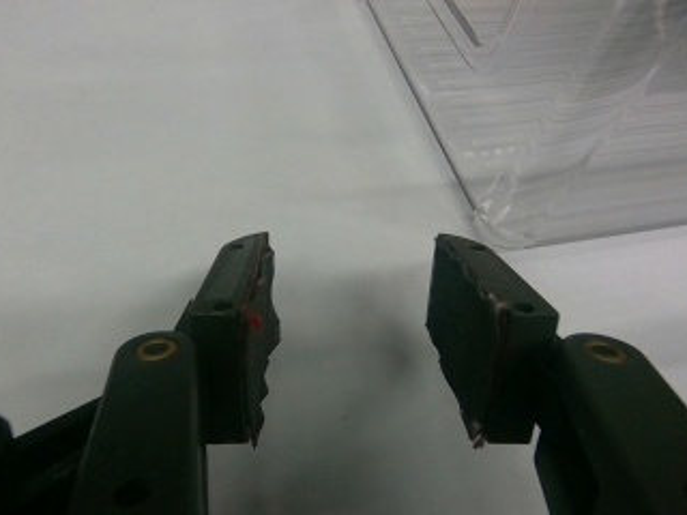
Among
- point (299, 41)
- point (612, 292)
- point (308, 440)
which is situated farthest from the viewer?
point (299, 41)

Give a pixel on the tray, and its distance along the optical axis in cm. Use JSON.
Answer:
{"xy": [604, 140], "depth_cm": 17.8}

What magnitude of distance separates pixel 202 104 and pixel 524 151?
121 mm

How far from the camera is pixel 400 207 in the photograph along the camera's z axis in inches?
6.23

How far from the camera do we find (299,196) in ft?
0.508

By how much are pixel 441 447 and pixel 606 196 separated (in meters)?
0.109

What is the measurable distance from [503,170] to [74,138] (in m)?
0.151

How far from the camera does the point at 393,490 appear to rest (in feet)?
0.363

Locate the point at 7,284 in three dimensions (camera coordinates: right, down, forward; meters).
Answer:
(-0.095, 0.008, 0.125)

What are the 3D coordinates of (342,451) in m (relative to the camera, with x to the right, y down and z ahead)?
(0.000, 0.048, 0.114)

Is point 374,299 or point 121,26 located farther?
point 121,26

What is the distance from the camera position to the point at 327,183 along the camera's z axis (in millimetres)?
159

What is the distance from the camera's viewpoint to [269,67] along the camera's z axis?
18.7cm

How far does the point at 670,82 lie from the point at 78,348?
248mm

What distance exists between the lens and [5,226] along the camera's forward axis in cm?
13.4

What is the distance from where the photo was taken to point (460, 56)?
20.2 cm

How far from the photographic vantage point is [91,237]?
0.136 metres
